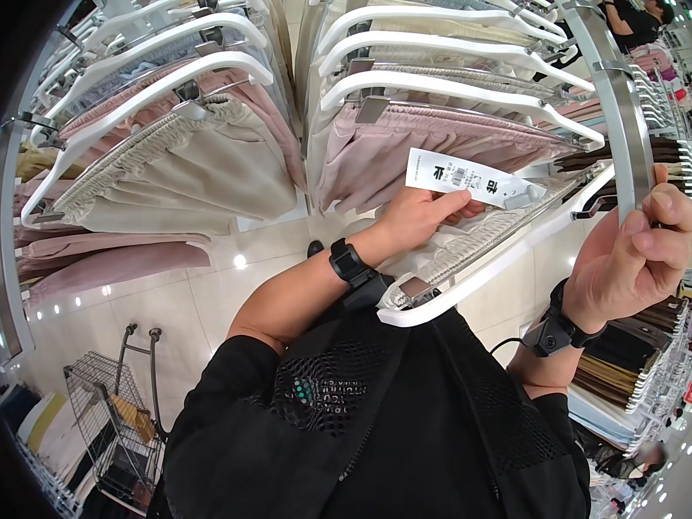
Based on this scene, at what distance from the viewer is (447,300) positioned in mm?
182

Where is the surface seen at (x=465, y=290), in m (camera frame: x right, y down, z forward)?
(0.087, 0.023, 0.180)

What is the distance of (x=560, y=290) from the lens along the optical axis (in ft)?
0.676

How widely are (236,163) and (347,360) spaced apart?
12.66 inches

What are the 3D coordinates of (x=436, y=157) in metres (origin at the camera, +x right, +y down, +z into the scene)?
(0.102, -0.120, 0.280)

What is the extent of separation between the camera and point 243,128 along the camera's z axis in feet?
0.860

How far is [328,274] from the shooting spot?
1.094 ft

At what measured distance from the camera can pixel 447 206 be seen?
0.284 meters

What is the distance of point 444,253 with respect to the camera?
268 millimetres

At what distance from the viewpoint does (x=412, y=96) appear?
0.912 ft

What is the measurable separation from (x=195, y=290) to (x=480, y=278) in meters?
1.659

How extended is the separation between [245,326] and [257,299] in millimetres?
42

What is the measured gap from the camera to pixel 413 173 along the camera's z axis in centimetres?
28.7

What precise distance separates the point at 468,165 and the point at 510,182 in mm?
58

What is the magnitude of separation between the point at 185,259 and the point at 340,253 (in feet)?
2.657

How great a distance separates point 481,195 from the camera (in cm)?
29.2

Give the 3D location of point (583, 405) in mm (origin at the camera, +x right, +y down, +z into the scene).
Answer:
(1483, 949, 984)
